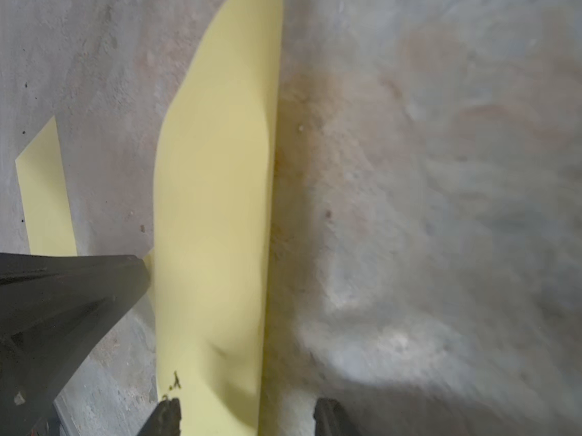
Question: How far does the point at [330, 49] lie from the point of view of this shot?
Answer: approximately 8.6 cm

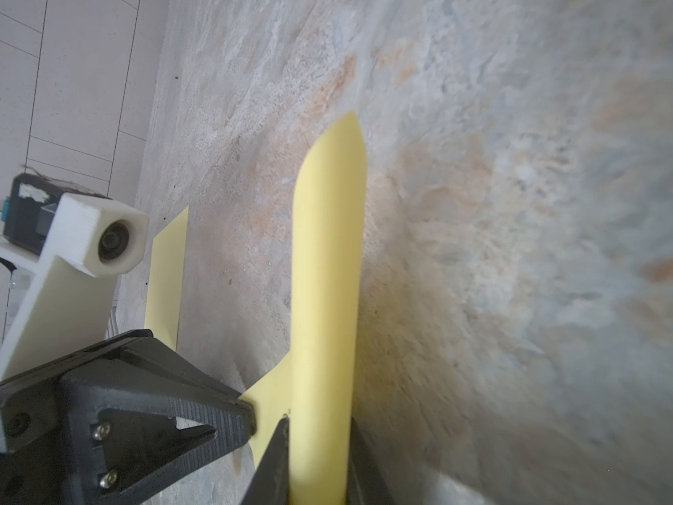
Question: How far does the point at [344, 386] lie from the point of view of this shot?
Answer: approximately 7.5 cm

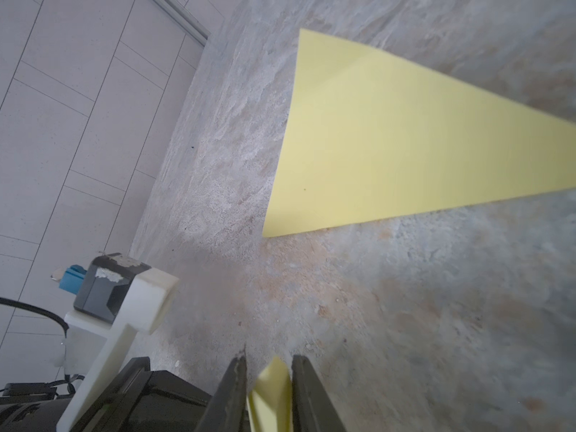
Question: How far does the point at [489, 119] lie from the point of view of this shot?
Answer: approximately 13.1 cm

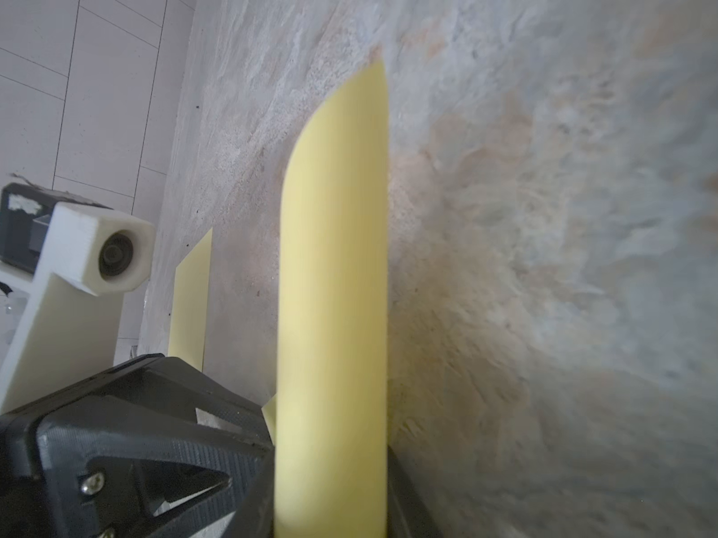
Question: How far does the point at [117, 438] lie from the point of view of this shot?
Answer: approximately 10.2 cm

